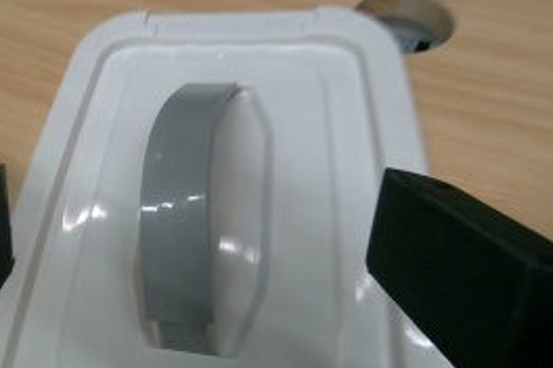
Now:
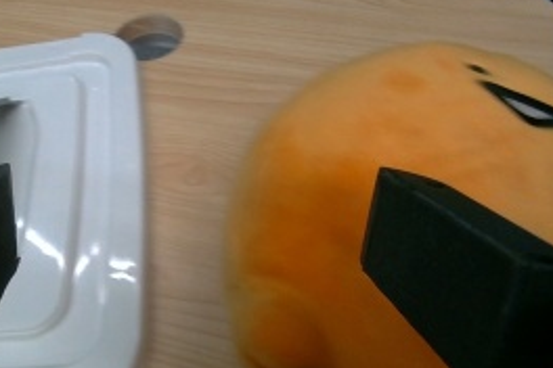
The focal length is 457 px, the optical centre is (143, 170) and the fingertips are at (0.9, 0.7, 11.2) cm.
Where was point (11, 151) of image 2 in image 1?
[234, 153]
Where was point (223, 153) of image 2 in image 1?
[545, 206]
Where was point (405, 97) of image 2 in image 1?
out of view
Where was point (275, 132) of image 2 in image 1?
out of view
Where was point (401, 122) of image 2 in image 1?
out of view
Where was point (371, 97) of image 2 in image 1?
out of view
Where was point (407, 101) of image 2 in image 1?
out of view
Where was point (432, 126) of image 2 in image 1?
out of view
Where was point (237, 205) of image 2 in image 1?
out of view
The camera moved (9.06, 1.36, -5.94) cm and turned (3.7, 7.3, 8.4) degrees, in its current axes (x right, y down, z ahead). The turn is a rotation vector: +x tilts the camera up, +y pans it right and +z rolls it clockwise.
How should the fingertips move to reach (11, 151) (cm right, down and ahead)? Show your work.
Match in image 1: (234, 153)
Lens distortion: small
With the camera's turn undone = (234, 153) rotated by (-3.7, -7.3, -8.4) degrees = (174, 174)
Shift in x = 174 - 11 = 163 px
Pixels from centre = 174 - 143 = 31 px
Depth = (focal length · move right - pixels from centre · move ahead) / shift = (457 · 9.06 - 31 · (-5.94)) / 163 = (4140.42 - (-184.14)) / 163 = 4324.56 / 163 = 26.5 cm
Right of the camera = (x - centre x) · depth / focal length = (11 - 143) · 26.5 / 457 = -7.7 cm
Down from the camera = (y - centre y) · depth / focal length = (151 - 170) · 26.5 / 457 = -1.1 cm
From the fingertips = (right, down, depth) - fingertips = (-7.7, -1.1, 26.5) - (0.9, 0.7, 11.2) = (-8.6, -1.8, 15.3) cm
Between the fingers? no
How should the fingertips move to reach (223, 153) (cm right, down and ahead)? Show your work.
Match in image 1: (545, 206)
Lens distortion: small
With the camera's turn undone = (545, 206) rotated by (-3.7, -7.3, -8.4) degrees = (456, 181)
Shift in x = 456 - 223 = 233 px
Pixels from centre = 456 - 143 = 313 px
Depth = (focal length · move right - pixels from centre · move ahead) / shift = (457 · 9.06 - 313 · (-5.94)) / 233 = (4140.42 - (-1859.22)) / 233 = 5999.64 / 233 = 25.7 cm
Right of the camera = (x - centre x) · depth / focal length = (223 - 143) · 25.7 / 457 = 4.5 cm
Down from the camera = (y - centre y) · depth / focal length = (153 - 170) · 25.7 / 457 = -1.0 cm
From the fingertips = (right, down, depth) - fingertips = (4.5, -1.0, 25.7) - (0.9, 0.7, 11.2) = (3.6, -1.7, 14.5) cm
Between the fingers? no
